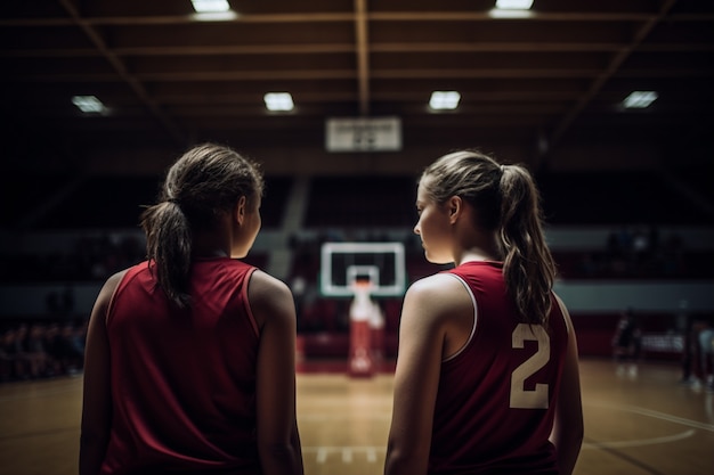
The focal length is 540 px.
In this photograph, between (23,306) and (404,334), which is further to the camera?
(23,306)

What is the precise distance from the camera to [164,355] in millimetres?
1294

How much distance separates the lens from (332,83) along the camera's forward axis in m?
14.1

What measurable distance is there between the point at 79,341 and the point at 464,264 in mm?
11603

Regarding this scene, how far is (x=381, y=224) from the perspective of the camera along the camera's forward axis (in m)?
17.7

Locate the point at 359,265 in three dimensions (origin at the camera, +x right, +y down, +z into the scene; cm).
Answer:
(7, 75, 1410)

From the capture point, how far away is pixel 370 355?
33.3 ft

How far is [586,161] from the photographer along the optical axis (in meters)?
19.6

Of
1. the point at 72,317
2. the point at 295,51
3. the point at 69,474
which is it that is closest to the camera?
the point at 69,474

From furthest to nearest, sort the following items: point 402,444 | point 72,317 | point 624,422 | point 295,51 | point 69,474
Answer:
point 72,317
point 295,51
point 624,422
point 69,474
point 402,444

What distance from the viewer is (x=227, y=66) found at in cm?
1266

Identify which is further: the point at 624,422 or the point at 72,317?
the point at 72,317

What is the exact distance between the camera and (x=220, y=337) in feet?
4.21

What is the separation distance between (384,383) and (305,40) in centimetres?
716

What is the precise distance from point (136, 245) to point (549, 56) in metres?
12.4

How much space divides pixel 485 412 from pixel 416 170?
1848cm

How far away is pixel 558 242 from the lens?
16.8 metres

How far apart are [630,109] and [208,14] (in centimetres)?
1214

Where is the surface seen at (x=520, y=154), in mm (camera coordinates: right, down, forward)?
(5756, -2928, 18953)

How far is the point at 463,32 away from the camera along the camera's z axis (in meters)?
11.2

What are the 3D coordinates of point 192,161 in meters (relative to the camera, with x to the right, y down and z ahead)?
(-0.44, -0.20, 1.44)

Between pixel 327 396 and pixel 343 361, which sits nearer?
pixel 327 396

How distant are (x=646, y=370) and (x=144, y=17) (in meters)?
12.4
